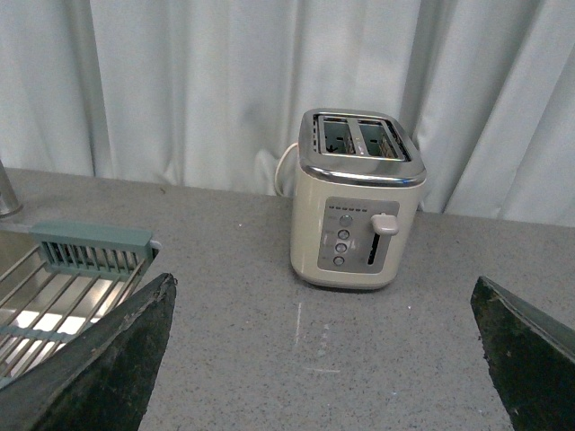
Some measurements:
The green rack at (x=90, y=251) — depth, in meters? 0.548 m.
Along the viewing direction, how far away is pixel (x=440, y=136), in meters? 0.587 m.
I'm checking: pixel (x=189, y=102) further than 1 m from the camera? No.
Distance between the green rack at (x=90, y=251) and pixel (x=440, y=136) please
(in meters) 0.587 m.
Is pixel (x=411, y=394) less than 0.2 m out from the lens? No.
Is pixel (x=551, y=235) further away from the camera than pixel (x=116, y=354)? Yes.
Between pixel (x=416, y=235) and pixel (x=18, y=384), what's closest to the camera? Pixel (x=18, y=384).
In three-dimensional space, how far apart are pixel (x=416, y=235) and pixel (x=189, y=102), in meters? 0.453 m.
